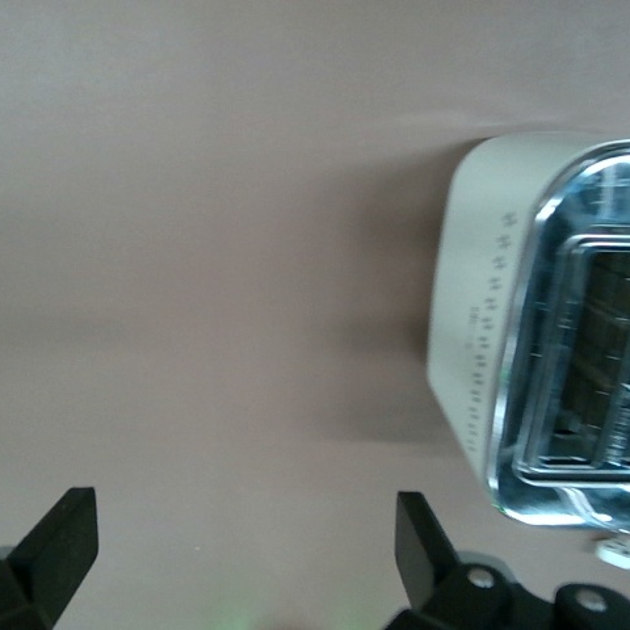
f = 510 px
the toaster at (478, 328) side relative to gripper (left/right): Right.
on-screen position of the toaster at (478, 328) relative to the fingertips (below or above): Above.
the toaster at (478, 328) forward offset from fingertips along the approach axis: 0.179 meters.
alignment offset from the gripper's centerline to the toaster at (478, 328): 0.143 meters right, 0.031 meters up.
